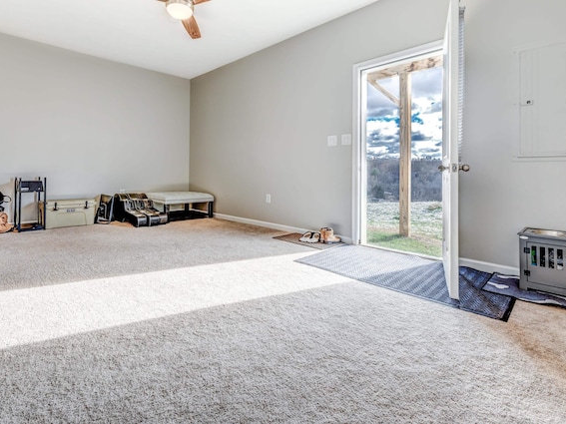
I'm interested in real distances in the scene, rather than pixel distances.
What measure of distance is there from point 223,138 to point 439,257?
3647 millimetres

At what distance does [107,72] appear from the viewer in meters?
4.86

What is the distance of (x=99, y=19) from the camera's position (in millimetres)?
3556

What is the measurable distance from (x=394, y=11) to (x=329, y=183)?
179 centimetres

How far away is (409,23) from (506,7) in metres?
0.79

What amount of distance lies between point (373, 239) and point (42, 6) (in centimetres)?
447

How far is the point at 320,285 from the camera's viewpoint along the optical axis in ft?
7.44

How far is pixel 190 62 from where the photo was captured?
496cm

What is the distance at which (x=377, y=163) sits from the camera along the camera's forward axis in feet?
14.5

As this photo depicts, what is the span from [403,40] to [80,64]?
172 inches

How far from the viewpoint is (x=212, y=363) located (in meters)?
1.29

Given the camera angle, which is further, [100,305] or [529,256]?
[529,256]

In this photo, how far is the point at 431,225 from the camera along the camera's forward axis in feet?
13.9

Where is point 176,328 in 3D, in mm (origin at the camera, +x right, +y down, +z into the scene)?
(-529, 577, 1585)

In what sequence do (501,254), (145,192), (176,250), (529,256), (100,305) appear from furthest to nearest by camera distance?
(145,192) > (176,250) > (501,254) > (529,256) > (100,305)

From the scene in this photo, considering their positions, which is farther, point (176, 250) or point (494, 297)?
point (176, 250)

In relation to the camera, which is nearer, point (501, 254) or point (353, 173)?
point (501, 254)

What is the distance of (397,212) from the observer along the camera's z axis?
4385 mm

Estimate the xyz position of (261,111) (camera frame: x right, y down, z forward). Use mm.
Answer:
(-315, -1425, 4588)

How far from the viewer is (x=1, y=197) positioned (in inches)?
152

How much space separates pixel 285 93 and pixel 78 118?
3054mm

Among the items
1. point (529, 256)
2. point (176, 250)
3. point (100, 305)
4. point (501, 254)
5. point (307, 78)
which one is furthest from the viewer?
point (307, 78)

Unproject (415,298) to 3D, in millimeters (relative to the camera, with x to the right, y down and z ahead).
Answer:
(827, 543, 2070)
